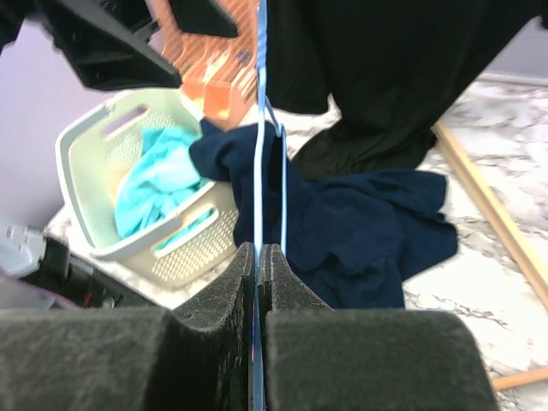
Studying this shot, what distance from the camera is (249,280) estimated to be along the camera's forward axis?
0.101 m

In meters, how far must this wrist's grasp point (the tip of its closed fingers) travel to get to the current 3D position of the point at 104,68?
0.211

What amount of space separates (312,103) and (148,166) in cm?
37.3

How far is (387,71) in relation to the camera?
1.870 ft

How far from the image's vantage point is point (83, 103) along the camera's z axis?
33.50 inches

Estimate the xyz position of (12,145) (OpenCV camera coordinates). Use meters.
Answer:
(-0.592, -0.139, 0.748)

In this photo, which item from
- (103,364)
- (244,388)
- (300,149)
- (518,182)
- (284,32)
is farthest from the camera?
(300,149)

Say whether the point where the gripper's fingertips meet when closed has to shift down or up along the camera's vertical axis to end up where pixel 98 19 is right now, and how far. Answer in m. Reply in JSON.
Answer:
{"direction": "up", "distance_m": 0.146}

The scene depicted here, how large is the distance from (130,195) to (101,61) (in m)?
0.457

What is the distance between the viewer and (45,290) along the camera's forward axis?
590 millimetres

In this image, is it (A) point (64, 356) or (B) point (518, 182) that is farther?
(B) point (518, 182)

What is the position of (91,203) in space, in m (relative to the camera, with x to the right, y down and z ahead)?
(-0.341, -0.007, 0.619)

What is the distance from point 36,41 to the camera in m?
0.728

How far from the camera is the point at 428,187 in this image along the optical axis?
585 millimetres

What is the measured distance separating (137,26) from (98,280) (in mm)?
530

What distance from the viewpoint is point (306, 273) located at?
1.748 ft

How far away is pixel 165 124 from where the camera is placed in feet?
2.535

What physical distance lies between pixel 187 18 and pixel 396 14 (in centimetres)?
33.7

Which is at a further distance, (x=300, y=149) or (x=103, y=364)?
(x=300, y=149)

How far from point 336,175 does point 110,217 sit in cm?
45.3

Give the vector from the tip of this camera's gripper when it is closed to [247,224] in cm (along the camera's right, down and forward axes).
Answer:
(-3.7, 0.9, 37.1)

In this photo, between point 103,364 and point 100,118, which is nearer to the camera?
point 103,364

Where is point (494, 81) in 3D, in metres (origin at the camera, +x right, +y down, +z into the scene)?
(0.469, -0.269, 0.714)

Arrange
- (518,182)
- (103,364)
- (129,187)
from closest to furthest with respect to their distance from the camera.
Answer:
1. (103,364)
2. (518,182)
3. (129,187)

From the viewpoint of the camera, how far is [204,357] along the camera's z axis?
4.5 cm

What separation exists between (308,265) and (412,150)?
0.313 m

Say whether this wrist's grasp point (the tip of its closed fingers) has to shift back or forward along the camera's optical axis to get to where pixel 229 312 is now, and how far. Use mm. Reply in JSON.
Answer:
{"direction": "back", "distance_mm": 74}
